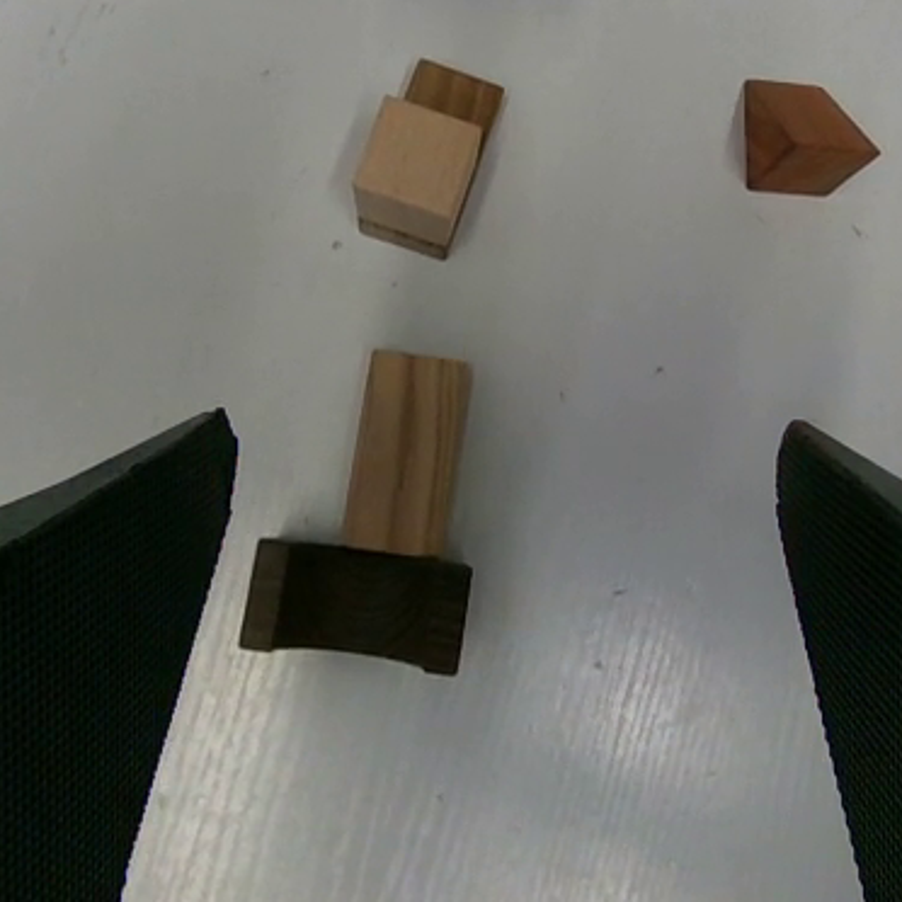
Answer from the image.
(1) Which is farther from the fingertips of the gripper in this image, the reddish-brown wedge or the dark arched block at pixel x=355, y=602? Format: JSON
Solution: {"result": "reddish-brown wedge"}
(2) Farther from the gripper's fingertips: the darker block at pixel x=464, y=95 or the long tan block at pixel x=408, y=449? Format: JSON
Solution: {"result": "darker block"}
(3) As seen in the frame, on which horizontal side of the tan cube at pixel x=420, y=170 are the fingertips? Format: JSON
Solution: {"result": "right"}
(4) Would a 28 centimetres forward shift leave the gripper's fingertips short of the tan cube at pixel x=420, y=170? Format: JSON
Solution: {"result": false}
